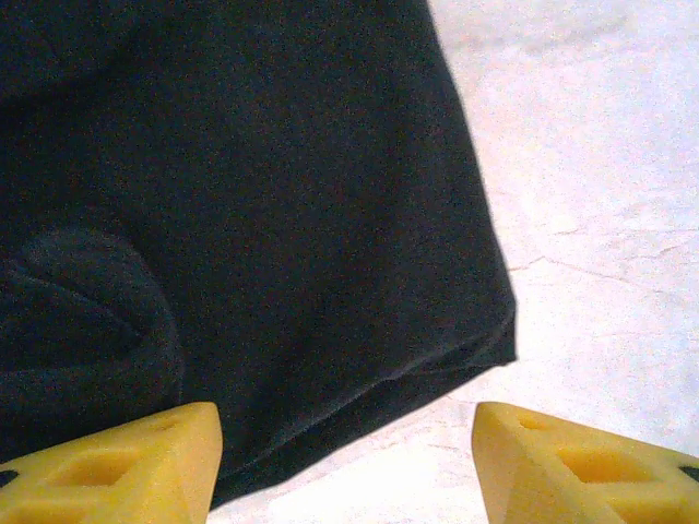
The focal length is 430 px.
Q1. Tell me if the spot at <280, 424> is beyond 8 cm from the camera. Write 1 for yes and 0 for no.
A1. 1

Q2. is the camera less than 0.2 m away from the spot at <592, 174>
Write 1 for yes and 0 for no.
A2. 0

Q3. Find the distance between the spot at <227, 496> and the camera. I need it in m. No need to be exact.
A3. 0.16 m

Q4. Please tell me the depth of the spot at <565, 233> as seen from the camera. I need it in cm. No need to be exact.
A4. 24 cm

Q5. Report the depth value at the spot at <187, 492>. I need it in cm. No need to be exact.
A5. 8 cm

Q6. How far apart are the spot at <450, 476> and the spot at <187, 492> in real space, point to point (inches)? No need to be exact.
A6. 6 in

